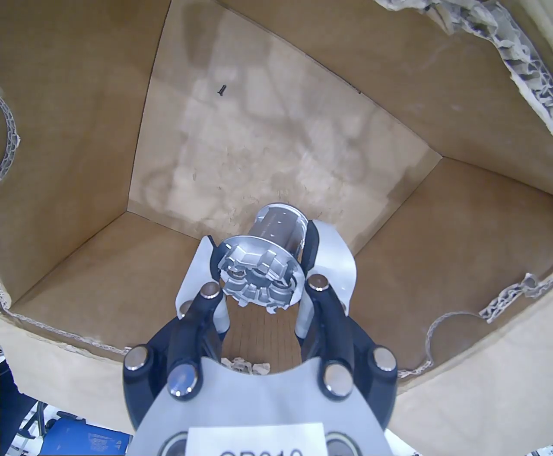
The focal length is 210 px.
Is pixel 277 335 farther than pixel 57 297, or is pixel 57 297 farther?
pixel 277 335

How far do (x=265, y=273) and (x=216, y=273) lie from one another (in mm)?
25

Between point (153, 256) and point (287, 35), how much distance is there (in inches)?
9.23

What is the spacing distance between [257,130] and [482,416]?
0.33m

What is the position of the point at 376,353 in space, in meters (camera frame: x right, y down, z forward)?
(0.033, 0.042, 0.068)

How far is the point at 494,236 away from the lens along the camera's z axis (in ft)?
0.51

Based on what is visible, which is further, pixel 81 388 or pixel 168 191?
pixel 168 191

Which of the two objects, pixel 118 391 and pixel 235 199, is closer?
pixel 118 391

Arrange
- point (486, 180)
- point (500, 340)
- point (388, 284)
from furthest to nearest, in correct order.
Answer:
point (388, 284), point (486, 180), point (500, 340)

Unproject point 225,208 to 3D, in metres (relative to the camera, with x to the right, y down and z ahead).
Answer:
(-0.059, -0.020, 0.248)

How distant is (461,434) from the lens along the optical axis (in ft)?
0.56

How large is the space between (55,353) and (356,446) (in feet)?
0.62

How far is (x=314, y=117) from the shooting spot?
0.20 meters

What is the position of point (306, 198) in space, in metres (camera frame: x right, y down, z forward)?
(0.035, -0.031, 0.242)

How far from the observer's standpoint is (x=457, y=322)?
15.9 cm

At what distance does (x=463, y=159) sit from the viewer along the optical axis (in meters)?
0.19

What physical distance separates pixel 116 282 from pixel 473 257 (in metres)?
0.30

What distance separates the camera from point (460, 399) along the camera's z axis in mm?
158

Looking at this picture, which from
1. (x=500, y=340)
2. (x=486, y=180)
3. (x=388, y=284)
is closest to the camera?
(x=500, y=340)

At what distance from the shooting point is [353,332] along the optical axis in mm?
76

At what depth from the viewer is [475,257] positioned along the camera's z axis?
0.540ft

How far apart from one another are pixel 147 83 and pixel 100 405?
0.28 metres

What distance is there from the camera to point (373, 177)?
23.1cm
